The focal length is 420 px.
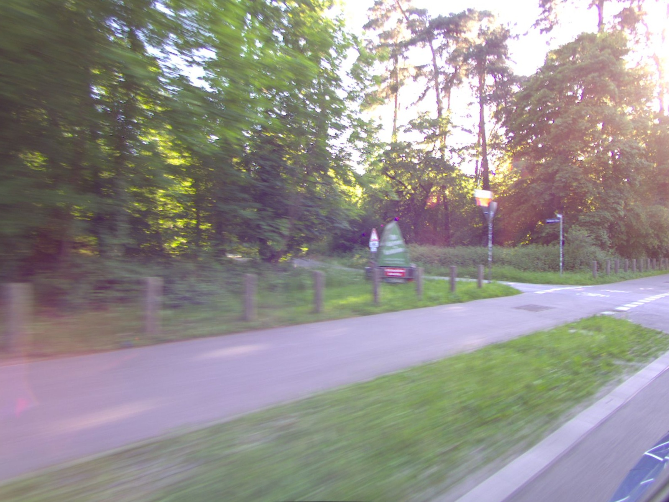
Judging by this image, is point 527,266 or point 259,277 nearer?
point 259,277

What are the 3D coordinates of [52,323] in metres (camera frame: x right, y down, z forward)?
(-4.27, 1.06, 6.18)

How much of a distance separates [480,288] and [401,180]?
85.8 feet

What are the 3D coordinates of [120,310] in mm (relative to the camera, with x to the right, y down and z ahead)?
(-3572, 951, 6827)

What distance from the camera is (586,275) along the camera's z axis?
1911cm

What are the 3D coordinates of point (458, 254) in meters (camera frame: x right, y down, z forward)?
(6.92, 0.20, 23.44)

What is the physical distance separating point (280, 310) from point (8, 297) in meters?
4.27

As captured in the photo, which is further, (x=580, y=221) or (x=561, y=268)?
(x=580, y=221)

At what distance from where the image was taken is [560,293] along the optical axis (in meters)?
13.3

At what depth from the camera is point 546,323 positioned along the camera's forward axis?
836 cm

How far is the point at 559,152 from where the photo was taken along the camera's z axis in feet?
88.1

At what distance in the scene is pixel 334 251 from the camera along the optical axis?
31.5 metres

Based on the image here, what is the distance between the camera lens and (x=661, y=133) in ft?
96.7

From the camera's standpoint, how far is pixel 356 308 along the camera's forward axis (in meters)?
8.90

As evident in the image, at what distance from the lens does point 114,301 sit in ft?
23.9

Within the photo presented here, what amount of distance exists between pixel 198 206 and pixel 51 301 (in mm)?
7589

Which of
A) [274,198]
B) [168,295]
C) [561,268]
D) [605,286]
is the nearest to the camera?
[168,295]

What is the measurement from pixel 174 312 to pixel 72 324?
1.46 m

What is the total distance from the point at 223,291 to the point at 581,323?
7.36 meters

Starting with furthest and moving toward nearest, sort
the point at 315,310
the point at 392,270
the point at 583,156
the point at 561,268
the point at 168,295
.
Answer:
the point at 583,156 → the point at 561,268 → the point at 392,270 → the point at 315,310 → the point at 168,295

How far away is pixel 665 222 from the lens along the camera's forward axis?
86.9ft

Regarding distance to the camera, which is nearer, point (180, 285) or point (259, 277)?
point (180, 285)

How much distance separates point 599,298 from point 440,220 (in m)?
25.6
